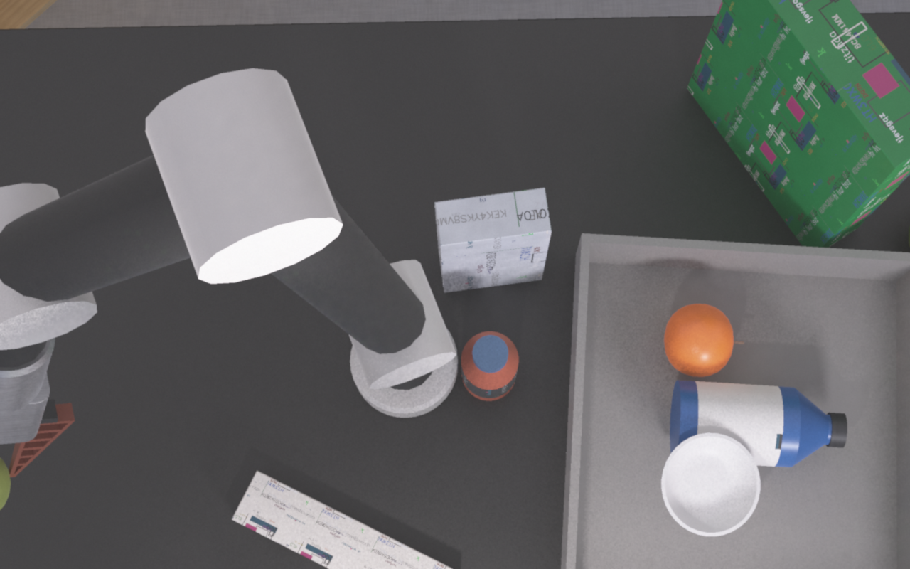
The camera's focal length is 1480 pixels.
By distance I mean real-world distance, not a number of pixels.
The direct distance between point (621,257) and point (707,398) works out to 15 cm.
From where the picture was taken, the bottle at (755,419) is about 125 cm away.
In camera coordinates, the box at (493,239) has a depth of 119 cm.
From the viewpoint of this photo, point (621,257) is 133 cm away.
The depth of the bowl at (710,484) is 125 cm.
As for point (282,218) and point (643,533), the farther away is point (643,533).
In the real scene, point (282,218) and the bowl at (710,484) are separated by 69 cm, point to point.
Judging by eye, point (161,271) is 136 cm from the camera.
